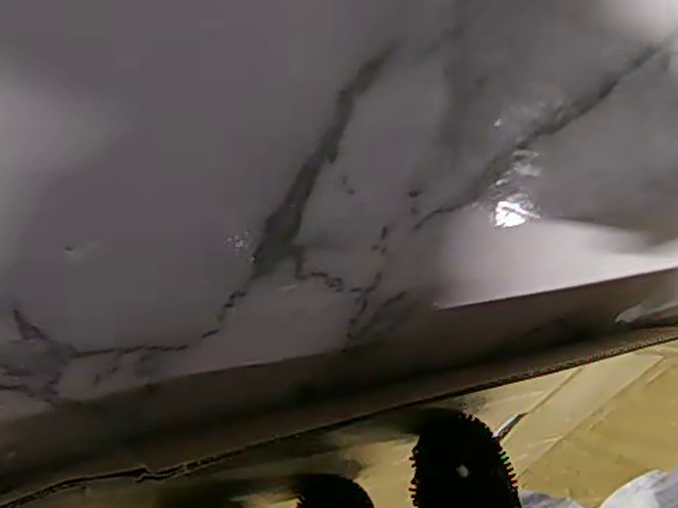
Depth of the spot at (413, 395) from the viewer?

around 0.126m

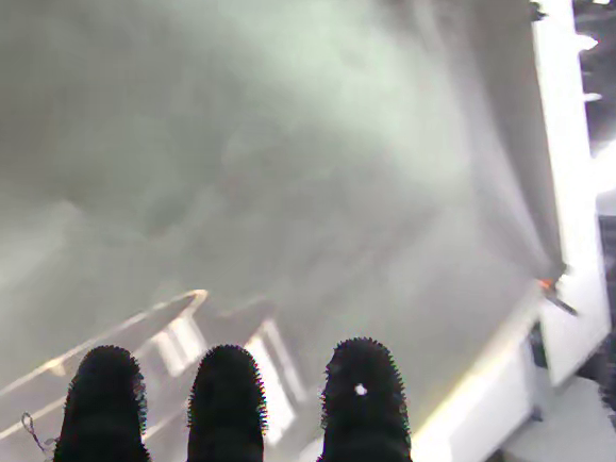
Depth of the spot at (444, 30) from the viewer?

around 1.104m

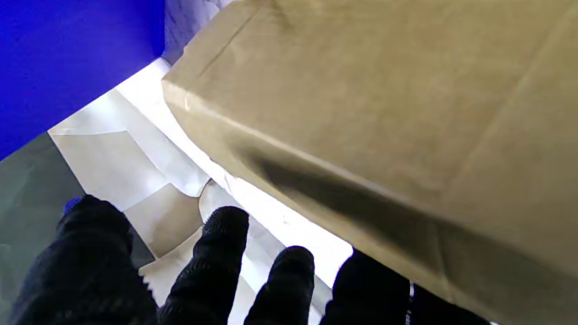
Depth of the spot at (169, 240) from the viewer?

around 0.687m

